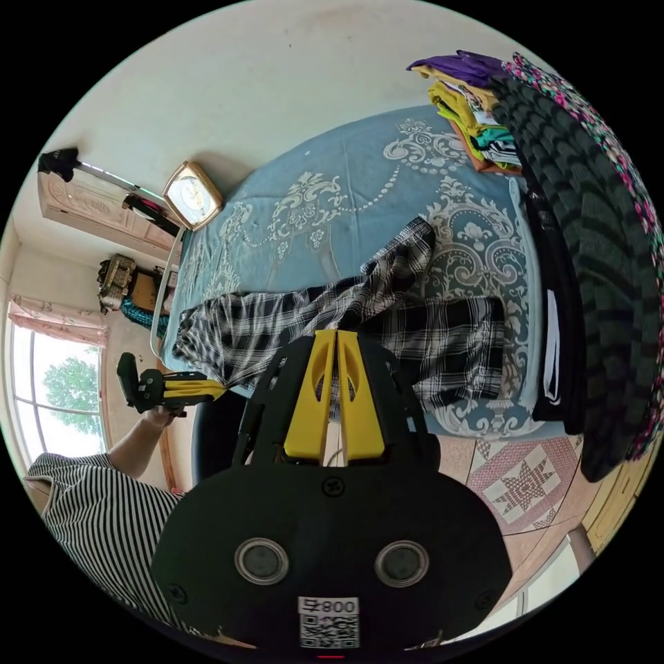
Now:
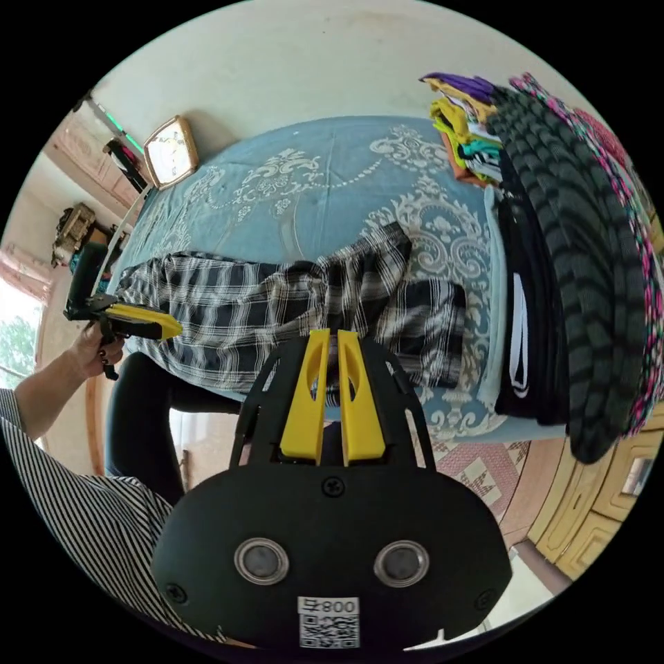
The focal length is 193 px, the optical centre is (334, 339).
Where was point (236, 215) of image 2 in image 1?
[277, 252]
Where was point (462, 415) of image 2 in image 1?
[505, 420]
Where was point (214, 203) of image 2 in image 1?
[251, 241]
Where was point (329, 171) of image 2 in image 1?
[352, 191]
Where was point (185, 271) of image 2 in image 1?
[241, 306]
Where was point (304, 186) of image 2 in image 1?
[332, 213]
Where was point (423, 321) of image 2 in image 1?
[465, 339]
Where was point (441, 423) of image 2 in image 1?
[486, 428]
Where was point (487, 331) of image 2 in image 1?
[527, 338]
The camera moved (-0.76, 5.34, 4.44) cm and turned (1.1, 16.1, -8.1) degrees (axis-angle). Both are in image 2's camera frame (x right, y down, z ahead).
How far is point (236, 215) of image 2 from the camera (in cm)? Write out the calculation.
Same point in image 1: (277, 252)
Lens distortion: too large to triangulate
Depth by eye ≈ 41.3 cm
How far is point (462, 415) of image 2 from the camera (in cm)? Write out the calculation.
Same point in image 1: (505, 420)
Lens distortion: too large to triangulate
Depth by eye ≈ 22.8 cm
